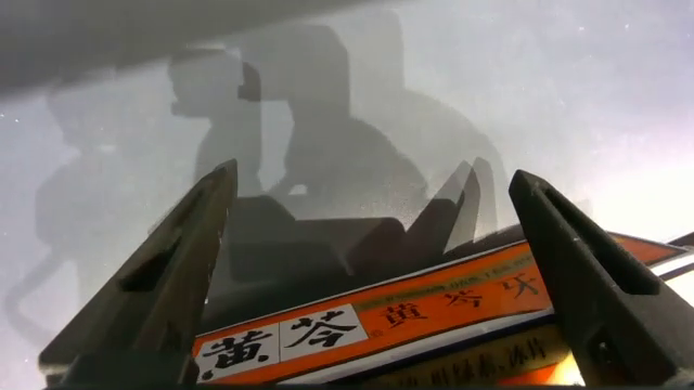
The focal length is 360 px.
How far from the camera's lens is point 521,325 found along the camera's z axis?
0.11 meters

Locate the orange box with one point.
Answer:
[380, 320]

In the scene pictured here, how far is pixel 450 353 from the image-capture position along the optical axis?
0.357 ft

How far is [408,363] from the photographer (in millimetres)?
107

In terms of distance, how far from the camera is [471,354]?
0.354 ft
